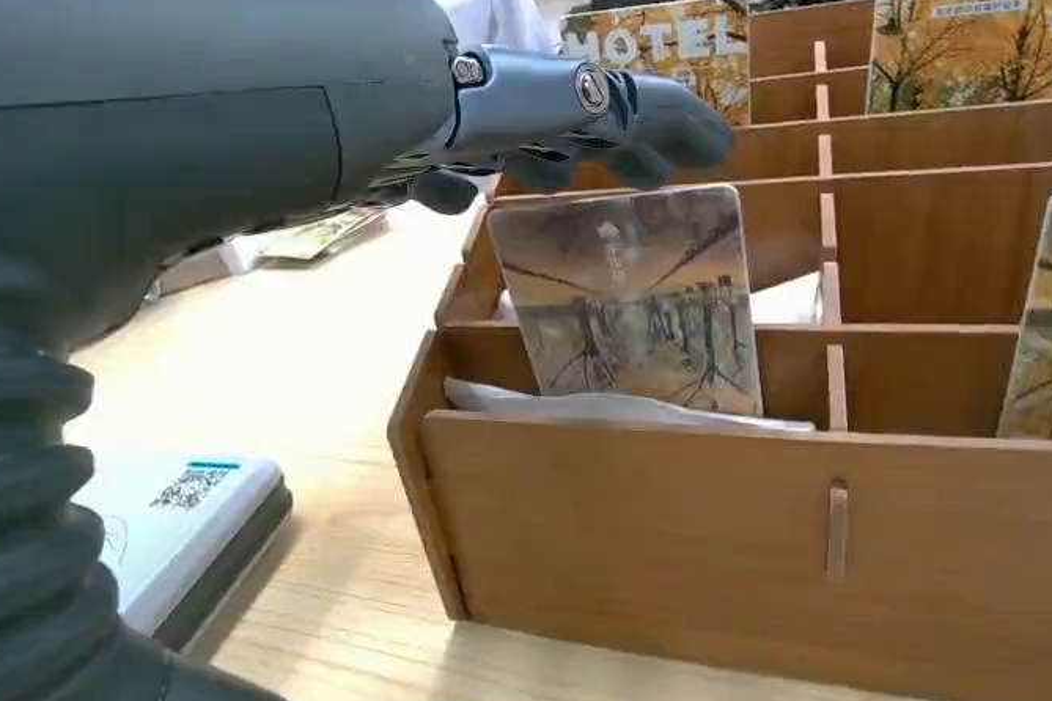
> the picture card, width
Approximately 0.052 m.
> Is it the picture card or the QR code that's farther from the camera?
That's the QR code.
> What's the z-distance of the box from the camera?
About 0.142 m from the camera.
